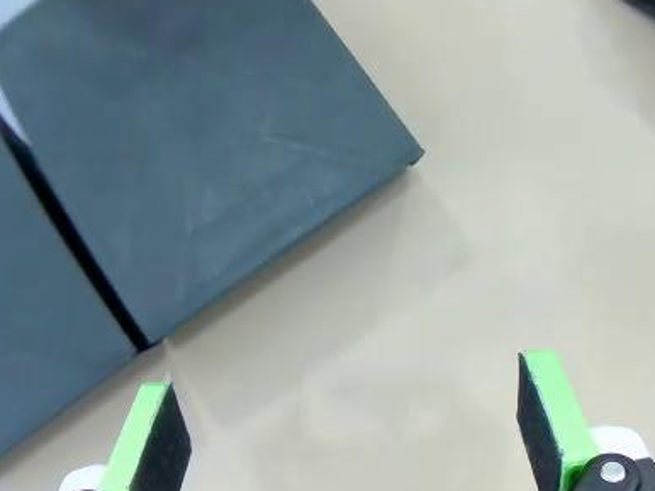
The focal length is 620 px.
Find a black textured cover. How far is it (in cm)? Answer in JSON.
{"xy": [195, 112], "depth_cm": 39.1}
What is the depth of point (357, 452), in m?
0.39
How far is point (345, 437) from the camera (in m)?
0.40
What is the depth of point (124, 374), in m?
0.43
